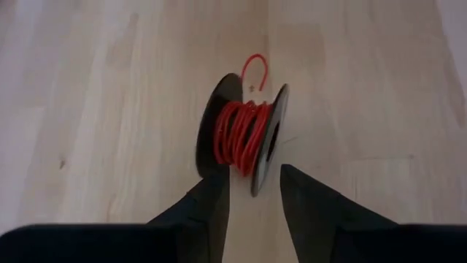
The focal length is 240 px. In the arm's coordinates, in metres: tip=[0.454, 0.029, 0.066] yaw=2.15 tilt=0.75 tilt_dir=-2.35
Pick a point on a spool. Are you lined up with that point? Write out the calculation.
Spool: at (244, 136)
Spot straight below the gripper: (267, 193)
Offset right in the image: about -0.008 m
Offset up in the image: about 0.024 m
Image right, in the arm's axes = (cos(yaw), sin(yaw)) = (cos(2.15), sin(2.15)) = (-0.547, 0.837)
Image up, in the arm's axes = (-sin(yaw), cos(yaw)) = (-0.837, -0.547)
Move = offset right * image right + offset up * image up = -0.008 * (-0.547, 0.837) + 0.024 * (-0.837, -0.547) = (-0.016, -0.020) m
Goal = tip + move = (0.454, 0.029) + (-0.016, -0.020) = (0.438, 0.009) m
Distance to move = sqrt((-0.016)^2 + (-0.020)^2) = 0.026 m
Lined up (within 0.02 m)? 0.026 >= 0.02, so no
